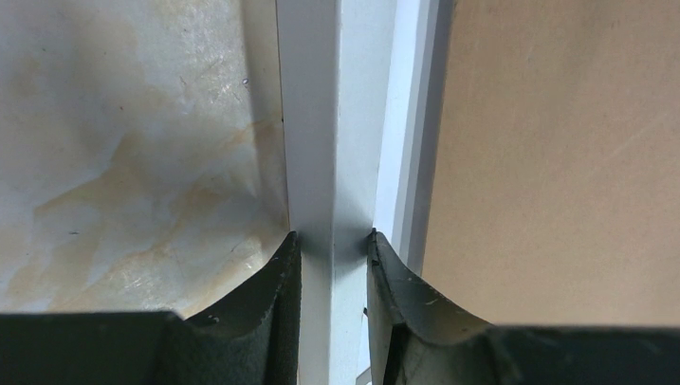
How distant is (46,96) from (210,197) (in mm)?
49

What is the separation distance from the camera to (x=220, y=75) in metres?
0.103

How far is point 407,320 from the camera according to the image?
0.239 feet

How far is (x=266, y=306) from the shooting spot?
3.17 inches

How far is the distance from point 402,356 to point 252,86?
7.8 cm

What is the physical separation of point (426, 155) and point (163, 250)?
0.380ft

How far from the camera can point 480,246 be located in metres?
0.245

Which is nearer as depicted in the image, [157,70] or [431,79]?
[157,70]

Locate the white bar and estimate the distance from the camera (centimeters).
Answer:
(335, 132), 10.7 centimeters

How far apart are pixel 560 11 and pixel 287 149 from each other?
0.151 m

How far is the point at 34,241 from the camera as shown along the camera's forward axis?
93 mm

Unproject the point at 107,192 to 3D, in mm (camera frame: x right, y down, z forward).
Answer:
(-57, 0, 99)

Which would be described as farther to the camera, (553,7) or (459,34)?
(553,7)

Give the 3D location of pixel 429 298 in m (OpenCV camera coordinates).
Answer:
(0.019, 0.022, 0.088)

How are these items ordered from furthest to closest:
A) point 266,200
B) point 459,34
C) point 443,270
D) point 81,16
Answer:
1. point 443,270
2. point 459,34
3. point 266,200
4. point 81,16

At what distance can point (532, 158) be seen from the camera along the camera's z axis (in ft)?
0.773

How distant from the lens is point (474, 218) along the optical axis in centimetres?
23.1

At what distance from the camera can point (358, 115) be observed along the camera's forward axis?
109 mm
